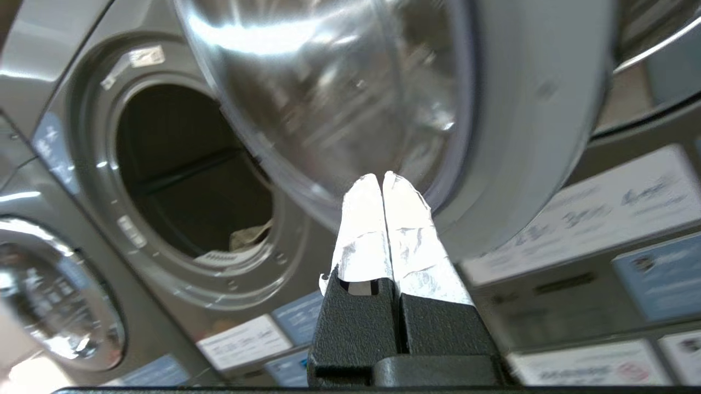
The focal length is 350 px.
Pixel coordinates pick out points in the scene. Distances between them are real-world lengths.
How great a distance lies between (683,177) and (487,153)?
295 mm

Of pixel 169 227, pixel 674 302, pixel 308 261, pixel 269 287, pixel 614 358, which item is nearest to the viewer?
pixel 674 302

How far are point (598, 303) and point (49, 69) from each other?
1055 mm

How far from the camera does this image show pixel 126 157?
2.853 feet

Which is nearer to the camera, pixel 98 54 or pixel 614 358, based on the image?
pixel 614 358

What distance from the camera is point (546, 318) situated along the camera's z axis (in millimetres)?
521

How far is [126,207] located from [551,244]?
873 mm

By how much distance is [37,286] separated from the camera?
40.87 inches

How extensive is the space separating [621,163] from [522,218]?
8.68 inches

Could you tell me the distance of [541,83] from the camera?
208 mm

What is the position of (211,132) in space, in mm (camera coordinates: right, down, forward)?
(-489, -231, 1239)

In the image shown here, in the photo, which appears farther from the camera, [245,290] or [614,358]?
[245,290]

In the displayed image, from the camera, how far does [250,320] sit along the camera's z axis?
0.771 m

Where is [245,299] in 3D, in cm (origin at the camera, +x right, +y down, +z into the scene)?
(-23.3, 22.1, 77.6)

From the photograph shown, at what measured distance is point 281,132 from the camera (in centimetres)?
49.2

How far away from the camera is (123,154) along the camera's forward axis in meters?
0.853

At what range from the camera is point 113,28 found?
645 millimetres

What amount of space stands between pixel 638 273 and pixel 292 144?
478 millimetres

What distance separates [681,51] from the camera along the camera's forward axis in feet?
1.139

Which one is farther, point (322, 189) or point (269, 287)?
point (269, 287)

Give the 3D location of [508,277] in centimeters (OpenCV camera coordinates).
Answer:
(23.0, 11.7, 51.8)

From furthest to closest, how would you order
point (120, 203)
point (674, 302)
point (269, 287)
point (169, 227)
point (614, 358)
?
point (169, 227) → point (120, 203) → point (269, 287) → point (614, 358) → point (674, 302)

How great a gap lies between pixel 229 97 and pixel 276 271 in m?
0.376
